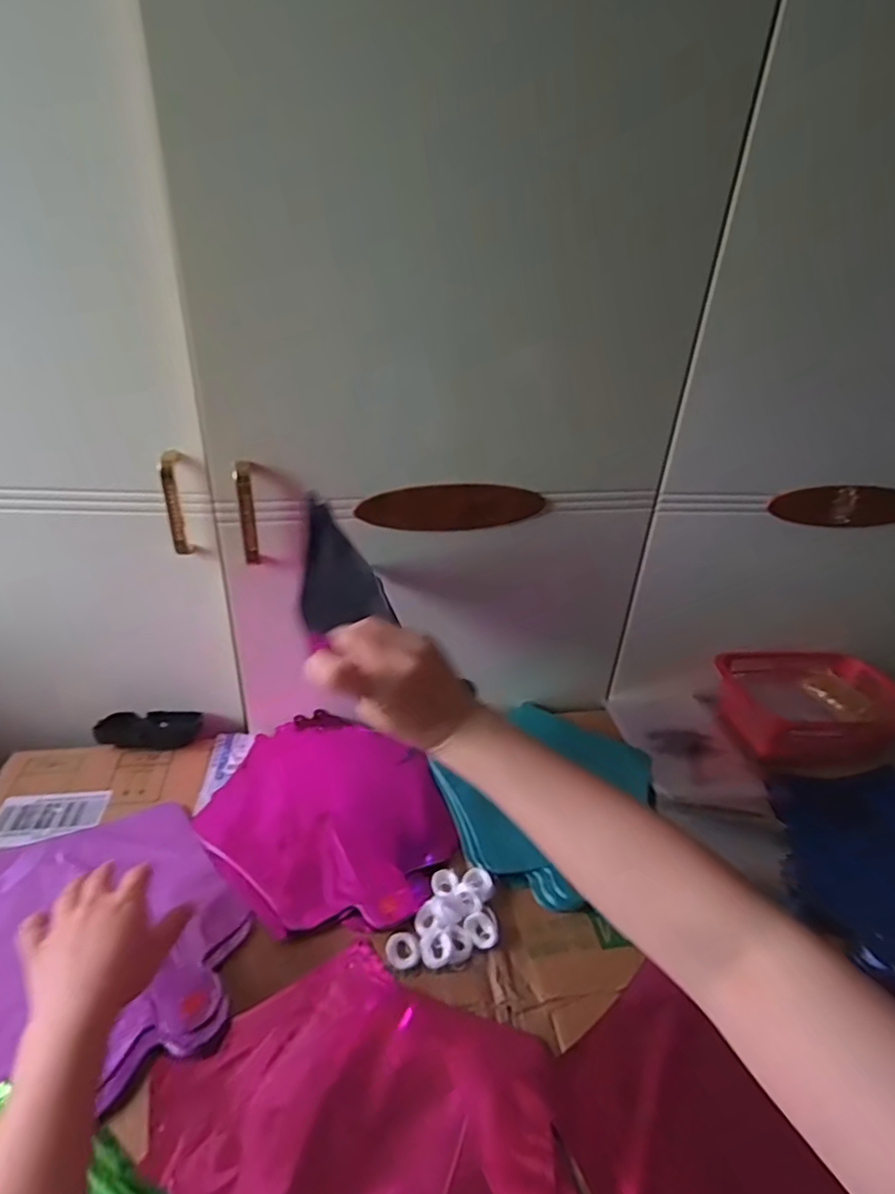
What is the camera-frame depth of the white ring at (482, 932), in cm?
51.6
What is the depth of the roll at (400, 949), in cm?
50.2
